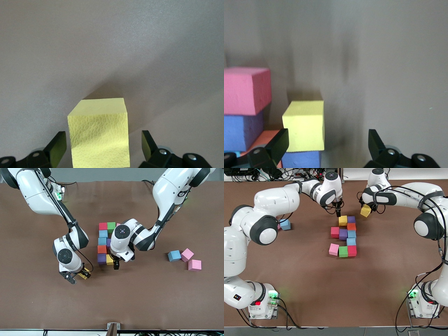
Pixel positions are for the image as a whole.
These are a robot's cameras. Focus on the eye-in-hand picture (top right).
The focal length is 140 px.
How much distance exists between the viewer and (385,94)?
259 millimetres

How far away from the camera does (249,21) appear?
21.3cm

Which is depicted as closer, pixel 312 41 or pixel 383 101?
pixel 312 41

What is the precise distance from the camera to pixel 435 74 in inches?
10.08

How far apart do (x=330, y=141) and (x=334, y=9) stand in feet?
0.807

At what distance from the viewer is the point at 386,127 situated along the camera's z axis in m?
0.278

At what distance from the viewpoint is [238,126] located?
0.192m

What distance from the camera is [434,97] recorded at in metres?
0.268

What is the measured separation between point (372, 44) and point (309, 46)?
108mm

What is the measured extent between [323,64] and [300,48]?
0.047 meters

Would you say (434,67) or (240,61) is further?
(434,67)

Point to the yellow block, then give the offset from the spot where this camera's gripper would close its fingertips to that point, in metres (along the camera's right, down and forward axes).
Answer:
(304,125), offset (-0.034, -0.008, 0.018)

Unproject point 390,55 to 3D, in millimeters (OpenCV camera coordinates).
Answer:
(95, -53, 241)

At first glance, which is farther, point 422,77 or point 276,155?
point 422,77

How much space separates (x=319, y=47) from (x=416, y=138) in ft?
0.900

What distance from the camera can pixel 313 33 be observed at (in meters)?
0.224

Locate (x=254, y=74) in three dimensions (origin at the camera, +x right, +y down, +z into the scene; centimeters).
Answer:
(-11.5, -1.6, 18.8)

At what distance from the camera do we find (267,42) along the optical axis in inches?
8.78
